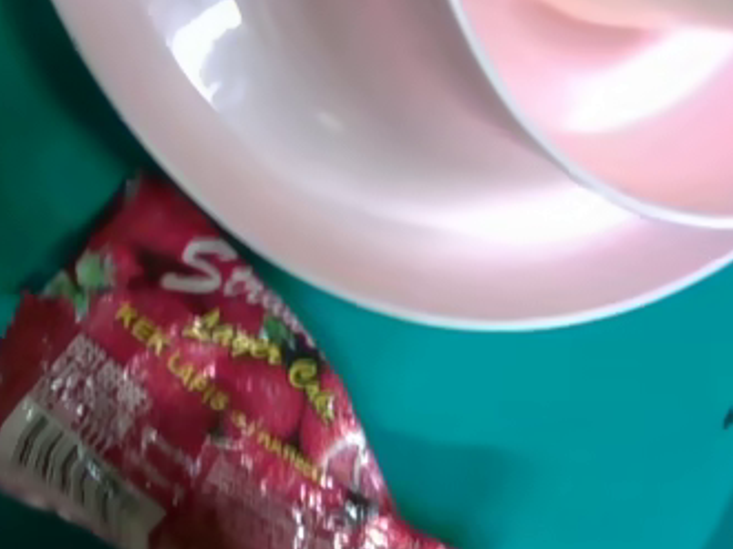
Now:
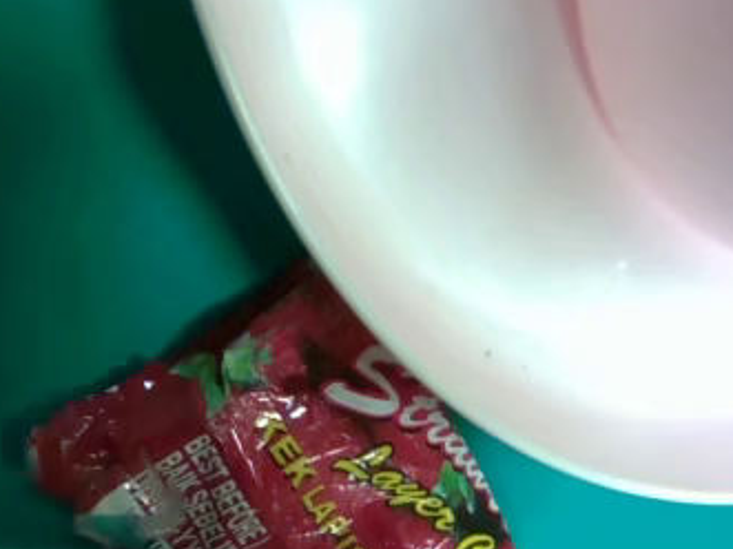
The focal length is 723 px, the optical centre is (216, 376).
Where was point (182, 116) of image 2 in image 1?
[69, 70]
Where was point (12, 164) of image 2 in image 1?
out of view
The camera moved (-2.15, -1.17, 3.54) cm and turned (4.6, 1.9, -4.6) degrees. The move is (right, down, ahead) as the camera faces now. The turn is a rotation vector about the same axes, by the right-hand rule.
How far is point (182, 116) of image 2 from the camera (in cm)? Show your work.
In image 1: (69, 70)
Lens distortion: small
With the camera's turn undone = (69, 70) rotated by (-4.6, -1.9, 4.6) degrees = (71, 123)
Disparity in x = 71 - 182 = -111 px
Pixels from centre = 71 - 216 = -145 px
Depth = (focal length · move right - pixels from centre · move ahead) / disparity = (723 · (-2.15) - (-145) · 3.54) / (-111) = (-1554.45 - (-513.3)) / (-111) = -1041.15 / (-111) = 9.4 cm
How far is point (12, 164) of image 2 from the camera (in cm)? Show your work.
In image 1: out of view, so can't triangulate
Depth ≈ 9.0 cm
